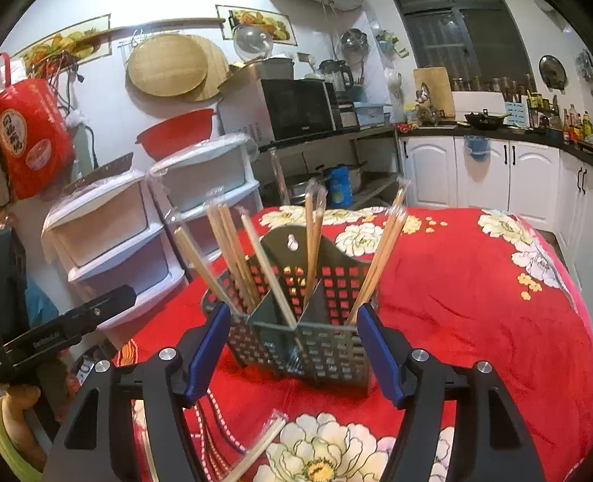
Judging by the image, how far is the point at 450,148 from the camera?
1277mm

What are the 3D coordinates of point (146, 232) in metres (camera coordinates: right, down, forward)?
(-0.425, -0.026, 0.581)

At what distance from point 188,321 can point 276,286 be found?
240mm

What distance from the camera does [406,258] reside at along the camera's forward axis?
0.388 m

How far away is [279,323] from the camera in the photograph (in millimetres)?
248

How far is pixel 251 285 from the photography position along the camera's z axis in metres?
0.283

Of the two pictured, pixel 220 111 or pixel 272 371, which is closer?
pixel 272 371

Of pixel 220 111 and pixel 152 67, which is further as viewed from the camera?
pixel 220 111

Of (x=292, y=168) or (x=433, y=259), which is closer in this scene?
(x=433, y=259)

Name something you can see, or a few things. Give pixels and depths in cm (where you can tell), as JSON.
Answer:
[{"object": "red bag", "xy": [28, 136]}, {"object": "dark perforated holder", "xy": [296, 334], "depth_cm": 19.5}, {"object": "microwave", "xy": [296, 107], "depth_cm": 85.9}]

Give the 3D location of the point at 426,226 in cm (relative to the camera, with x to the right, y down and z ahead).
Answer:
(28.0, -3.2, 46.1)

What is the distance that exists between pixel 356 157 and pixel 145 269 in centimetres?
172.4

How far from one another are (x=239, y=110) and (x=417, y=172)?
1.316 meters

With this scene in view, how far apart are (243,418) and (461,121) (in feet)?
7.178

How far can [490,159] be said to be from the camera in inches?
43.23

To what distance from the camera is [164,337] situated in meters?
0.352

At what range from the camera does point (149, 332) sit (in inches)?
14.55

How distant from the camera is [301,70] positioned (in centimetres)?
129.7
